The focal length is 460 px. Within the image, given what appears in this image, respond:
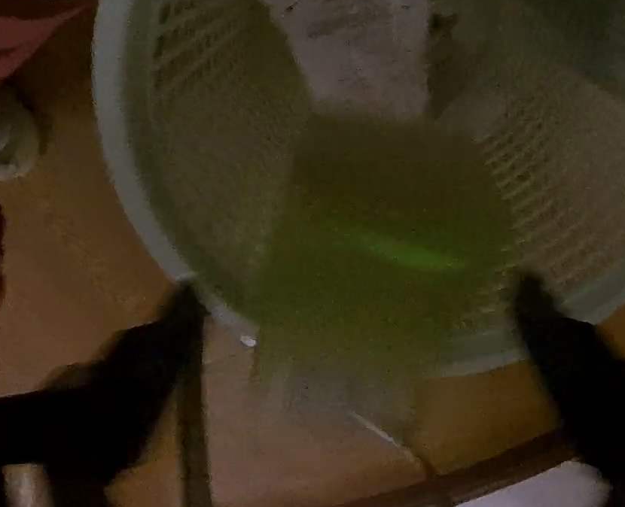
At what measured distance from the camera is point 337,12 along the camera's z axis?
0.200 metres

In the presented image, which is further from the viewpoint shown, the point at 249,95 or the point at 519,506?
the point at 519,506

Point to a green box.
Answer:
(387, 251)

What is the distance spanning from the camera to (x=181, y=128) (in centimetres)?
14.7

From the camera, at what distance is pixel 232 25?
16.9 cm

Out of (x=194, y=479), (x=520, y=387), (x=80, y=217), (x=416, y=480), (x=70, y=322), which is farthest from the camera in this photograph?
(x=416, y=480)

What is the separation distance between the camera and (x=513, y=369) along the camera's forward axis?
2.001 feet

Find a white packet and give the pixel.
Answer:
(357, 25)

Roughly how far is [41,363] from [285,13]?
616 mm

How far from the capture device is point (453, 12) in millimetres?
203

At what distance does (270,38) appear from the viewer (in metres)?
0.206

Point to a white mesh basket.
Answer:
(131, 101)

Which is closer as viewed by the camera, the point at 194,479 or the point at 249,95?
the point at 249,95

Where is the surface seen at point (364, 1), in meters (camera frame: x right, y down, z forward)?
(0.023, -0.120, 0.197)

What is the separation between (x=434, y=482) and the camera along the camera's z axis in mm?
681

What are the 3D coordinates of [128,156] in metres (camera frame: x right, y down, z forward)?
(-0.052, -0.026, 0.122)

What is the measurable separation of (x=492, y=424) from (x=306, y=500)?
0.416 m

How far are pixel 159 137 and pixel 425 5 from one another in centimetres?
15.1

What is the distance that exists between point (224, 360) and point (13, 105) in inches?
14.69

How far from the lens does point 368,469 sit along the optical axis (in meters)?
0.780
